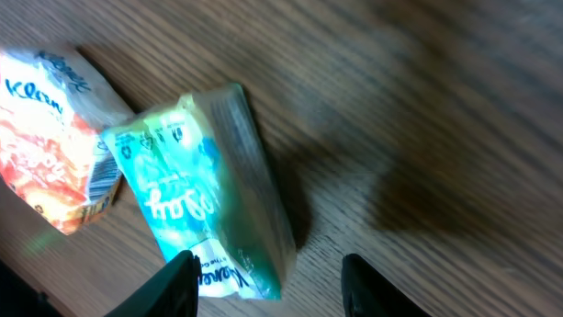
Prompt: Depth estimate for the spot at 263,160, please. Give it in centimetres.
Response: approximately 10.6 centimetres

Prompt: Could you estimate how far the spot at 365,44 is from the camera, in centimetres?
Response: approximately 8.5 centimetres

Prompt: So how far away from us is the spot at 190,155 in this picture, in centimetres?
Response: approximately 9.1 centimetres

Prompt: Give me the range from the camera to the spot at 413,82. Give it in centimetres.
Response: approximately 8.4 centimetres

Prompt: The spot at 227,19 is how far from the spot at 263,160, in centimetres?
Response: approximately 4.9 centimetres

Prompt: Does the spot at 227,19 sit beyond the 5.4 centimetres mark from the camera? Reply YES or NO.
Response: YES

